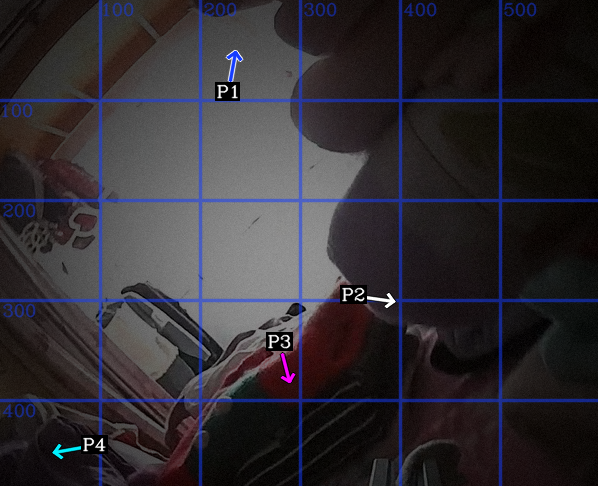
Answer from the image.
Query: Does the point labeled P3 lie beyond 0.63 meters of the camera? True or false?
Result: False.
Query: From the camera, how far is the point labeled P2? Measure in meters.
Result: I'd say 0.11 meters.
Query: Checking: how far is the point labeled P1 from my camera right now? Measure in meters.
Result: Estimated at 3.52 meters.
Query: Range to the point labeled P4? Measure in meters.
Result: Its depth is about 0.83 meters.
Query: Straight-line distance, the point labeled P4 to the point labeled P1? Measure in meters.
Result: Best guess: 3.14 meters.
